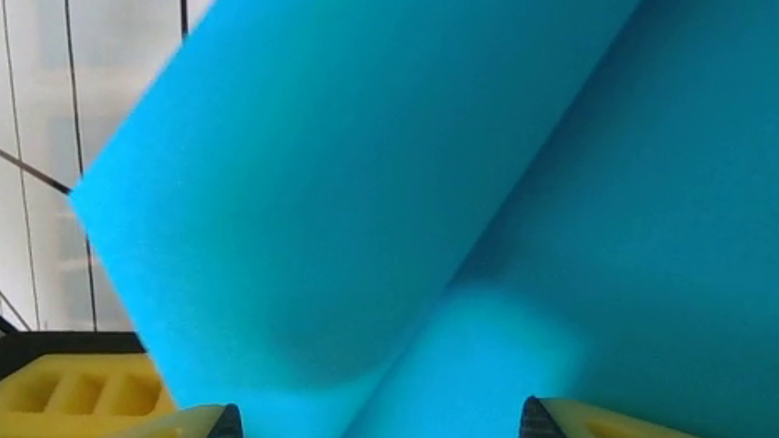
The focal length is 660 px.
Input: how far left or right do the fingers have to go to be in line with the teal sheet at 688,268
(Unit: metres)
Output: My estimate is 0.04 metres to the right.
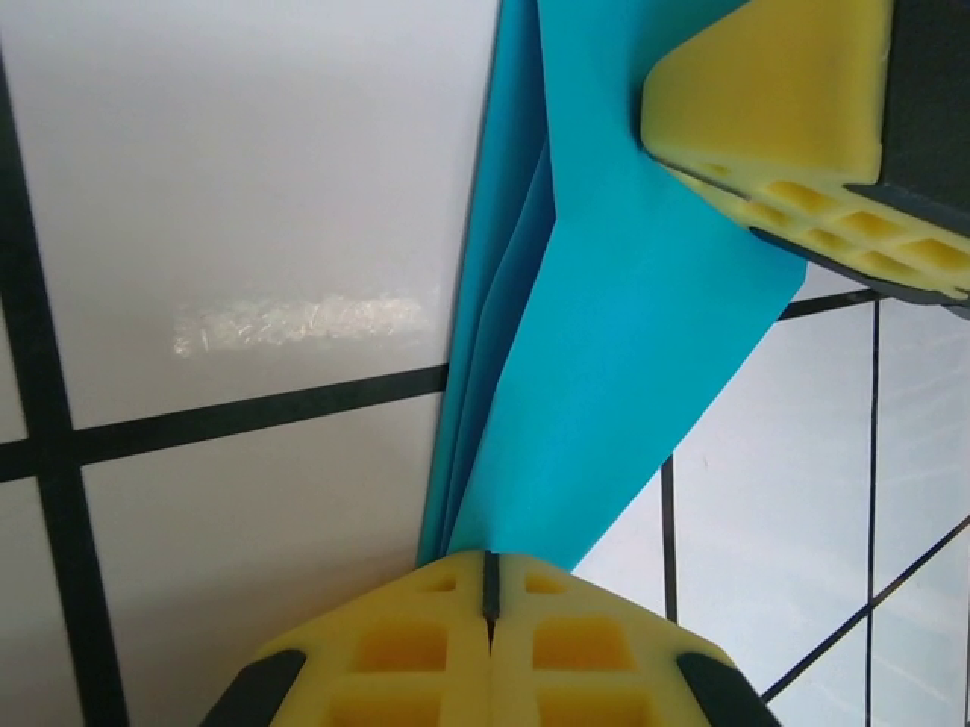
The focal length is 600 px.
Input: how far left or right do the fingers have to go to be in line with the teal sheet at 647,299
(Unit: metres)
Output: My estimate is 0.03 metres to the right.
